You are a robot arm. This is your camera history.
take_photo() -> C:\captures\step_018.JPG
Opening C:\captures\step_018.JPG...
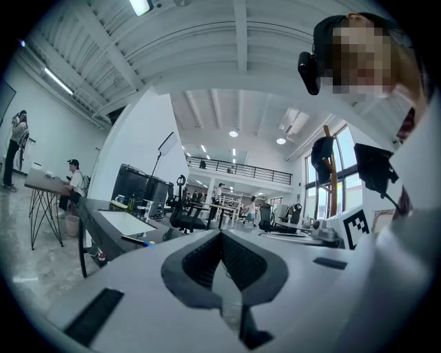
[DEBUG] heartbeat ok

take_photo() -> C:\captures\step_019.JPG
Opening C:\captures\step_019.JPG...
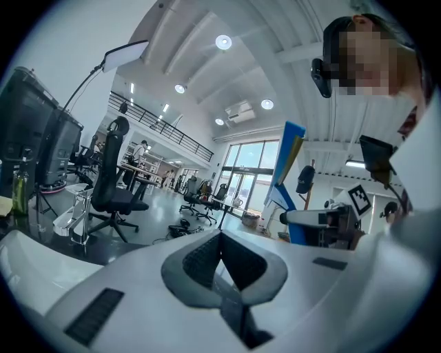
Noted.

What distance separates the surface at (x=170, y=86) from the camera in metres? about 4.34 m
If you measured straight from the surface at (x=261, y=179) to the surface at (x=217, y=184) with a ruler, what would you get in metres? about 2.73 m
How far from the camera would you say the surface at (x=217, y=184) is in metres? about 6.34 m
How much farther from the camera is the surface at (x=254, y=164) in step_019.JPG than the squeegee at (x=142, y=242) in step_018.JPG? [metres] 4.80 m
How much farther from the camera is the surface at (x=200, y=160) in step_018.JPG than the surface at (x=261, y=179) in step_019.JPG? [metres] 2.60 m
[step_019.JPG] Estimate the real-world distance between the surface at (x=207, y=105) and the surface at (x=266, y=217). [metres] about 6.85 m
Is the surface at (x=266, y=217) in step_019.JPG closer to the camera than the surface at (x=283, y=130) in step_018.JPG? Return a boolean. true
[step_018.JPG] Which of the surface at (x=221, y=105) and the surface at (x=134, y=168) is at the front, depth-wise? the surface at (x=134, y=168)
